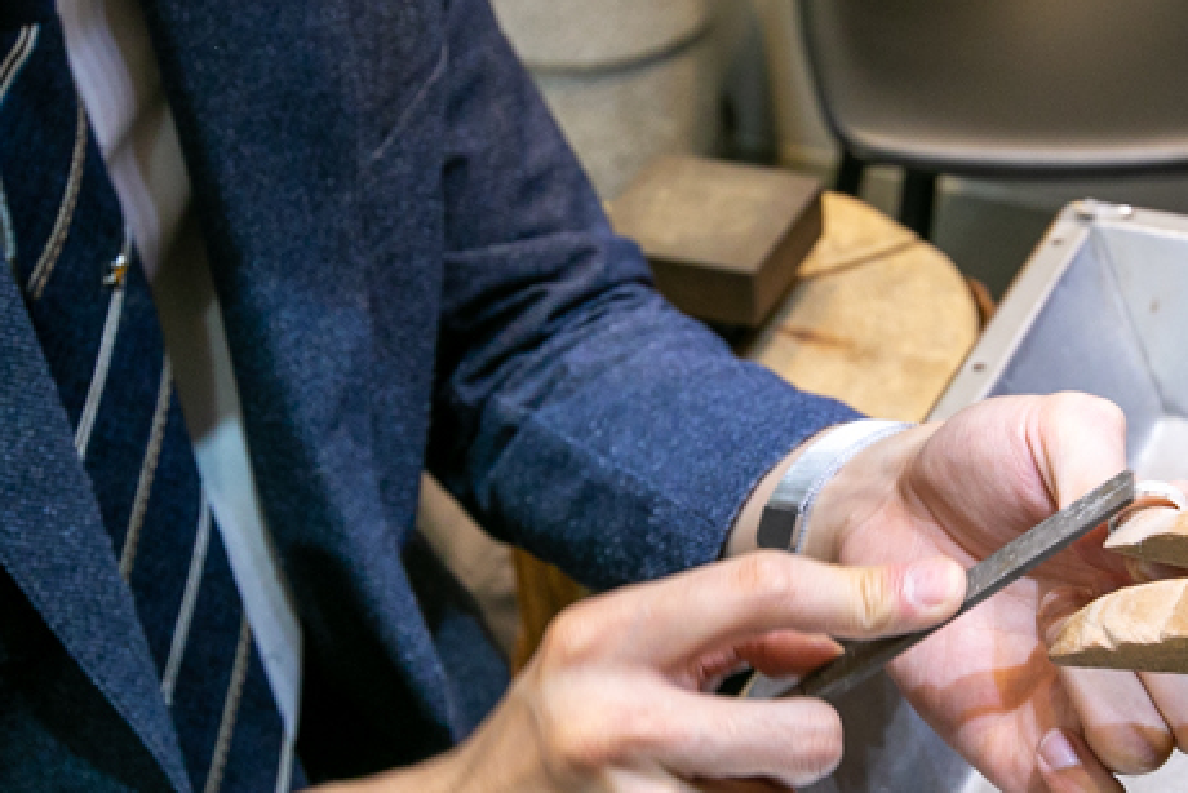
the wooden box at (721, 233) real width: 103 millimeters.
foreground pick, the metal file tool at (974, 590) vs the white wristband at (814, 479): The metal file tool.
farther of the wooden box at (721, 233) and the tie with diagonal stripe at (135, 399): The wooden box.
